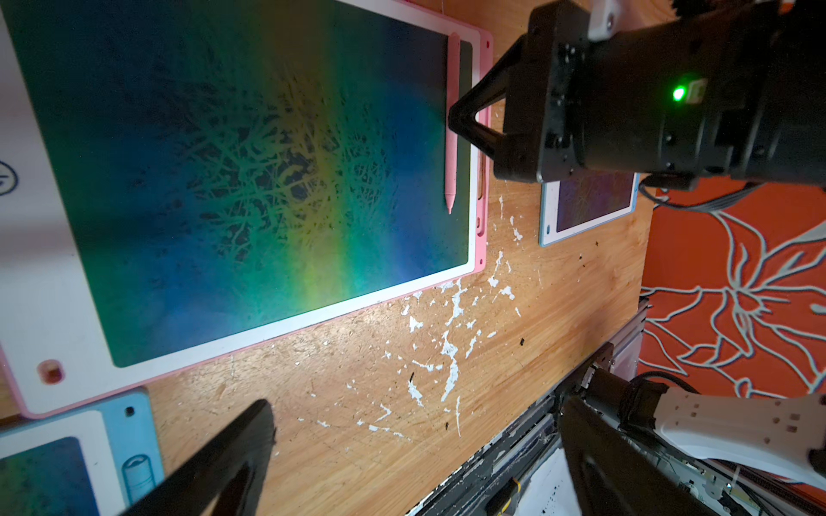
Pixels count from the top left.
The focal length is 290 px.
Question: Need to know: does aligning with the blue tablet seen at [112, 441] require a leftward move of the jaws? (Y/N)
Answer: Y.

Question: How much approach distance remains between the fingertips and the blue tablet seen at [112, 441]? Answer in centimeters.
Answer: 2.2 cm.

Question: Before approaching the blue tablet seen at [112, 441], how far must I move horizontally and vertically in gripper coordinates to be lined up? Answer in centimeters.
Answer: Left: 14.4 cm / down: 5.0 cm.

